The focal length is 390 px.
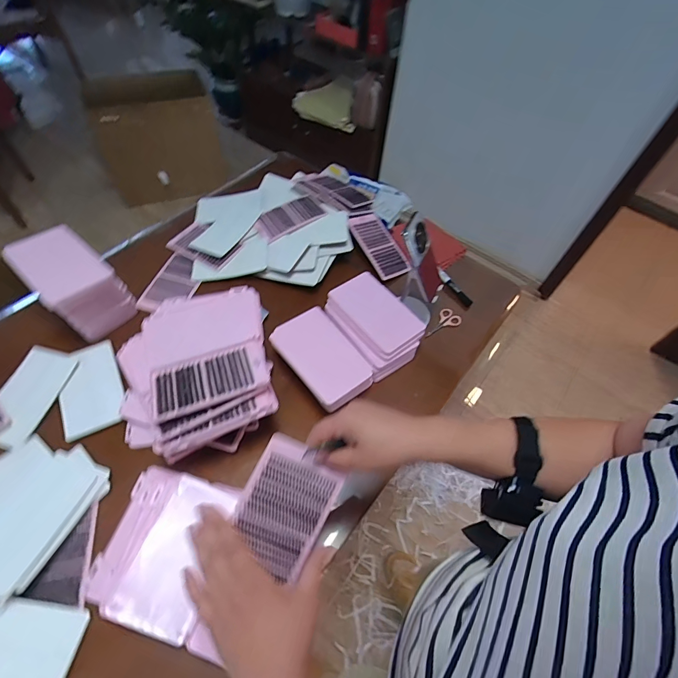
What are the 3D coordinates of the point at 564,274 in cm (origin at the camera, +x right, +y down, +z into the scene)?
(112.6, -32.2, 193.2)

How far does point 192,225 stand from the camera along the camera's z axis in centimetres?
98.0

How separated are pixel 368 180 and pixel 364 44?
3.889 feet

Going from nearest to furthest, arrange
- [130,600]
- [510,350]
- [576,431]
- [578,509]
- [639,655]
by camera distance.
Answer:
[639,655], [578,509], [576,431], [130,600], [510,350]

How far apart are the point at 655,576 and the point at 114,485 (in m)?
0.69

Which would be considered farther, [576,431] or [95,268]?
[95,268]

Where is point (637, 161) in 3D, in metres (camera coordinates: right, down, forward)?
(1.116, -0.662, 1.448)

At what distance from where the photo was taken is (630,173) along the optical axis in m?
1.52

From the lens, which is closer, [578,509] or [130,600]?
[578,509]

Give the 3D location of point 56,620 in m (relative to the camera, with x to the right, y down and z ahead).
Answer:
(-0.381, 0.380, 0.523)

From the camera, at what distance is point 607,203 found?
1647 millimetres

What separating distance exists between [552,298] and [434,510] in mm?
1262

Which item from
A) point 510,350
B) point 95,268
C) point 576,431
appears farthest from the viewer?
point 510,350

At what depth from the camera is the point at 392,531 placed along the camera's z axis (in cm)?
135.5

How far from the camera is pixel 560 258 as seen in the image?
1892 mm

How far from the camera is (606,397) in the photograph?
5.897 feet

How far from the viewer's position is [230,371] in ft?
2.07

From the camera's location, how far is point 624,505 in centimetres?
27.1

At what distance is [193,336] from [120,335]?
0.711 ft

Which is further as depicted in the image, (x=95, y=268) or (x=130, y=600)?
(x=95, y=268)

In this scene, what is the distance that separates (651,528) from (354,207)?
0.85 metres

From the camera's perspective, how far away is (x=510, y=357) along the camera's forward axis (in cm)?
181.1

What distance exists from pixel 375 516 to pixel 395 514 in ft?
0.24
